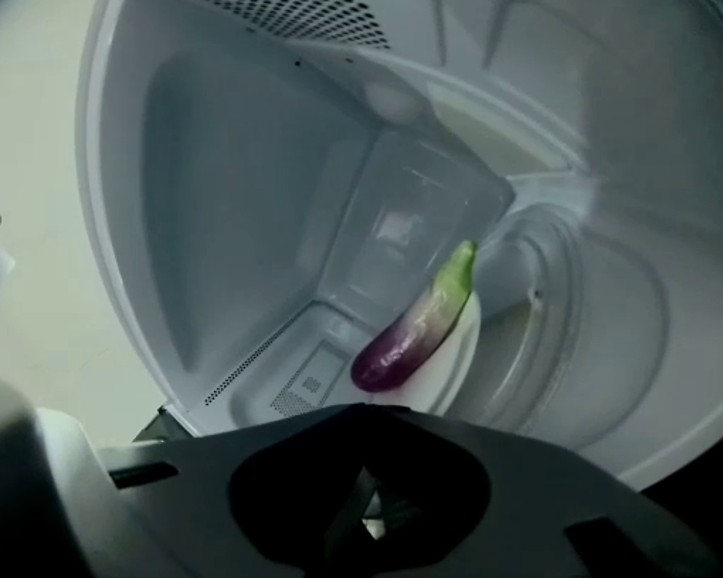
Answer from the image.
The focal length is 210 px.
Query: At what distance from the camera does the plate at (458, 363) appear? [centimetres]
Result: 10.8 cm.
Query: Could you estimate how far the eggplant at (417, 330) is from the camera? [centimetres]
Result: 14.2 cm.
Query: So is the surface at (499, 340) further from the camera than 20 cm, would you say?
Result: No.
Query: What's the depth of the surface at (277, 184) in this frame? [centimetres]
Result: 14.3 cm.
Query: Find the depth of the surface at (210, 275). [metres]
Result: 0.125 m.
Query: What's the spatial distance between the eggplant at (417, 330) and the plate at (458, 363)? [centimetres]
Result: 3.9 cm.
